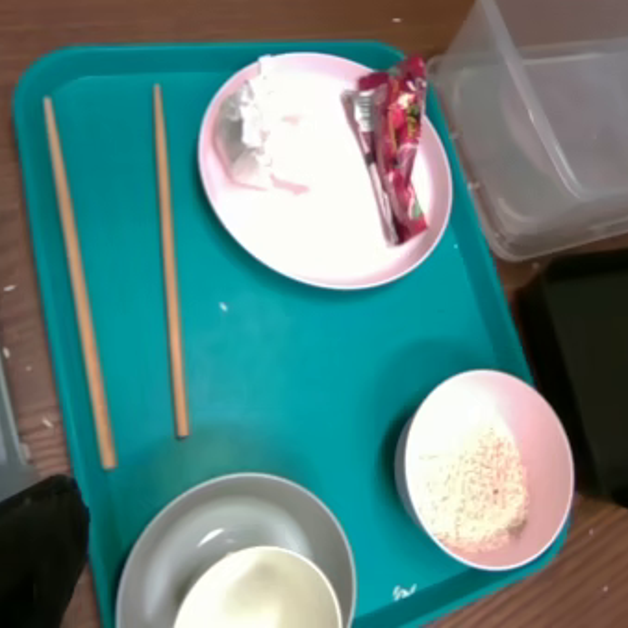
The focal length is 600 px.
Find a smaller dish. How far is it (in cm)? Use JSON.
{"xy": [265, 588], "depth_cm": 27.1}
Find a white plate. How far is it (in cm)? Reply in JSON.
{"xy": [310, 232], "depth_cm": 42.3}
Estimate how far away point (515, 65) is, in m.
0.406
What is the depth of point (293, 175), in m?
0.430
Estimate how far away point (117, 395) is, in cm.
35.5
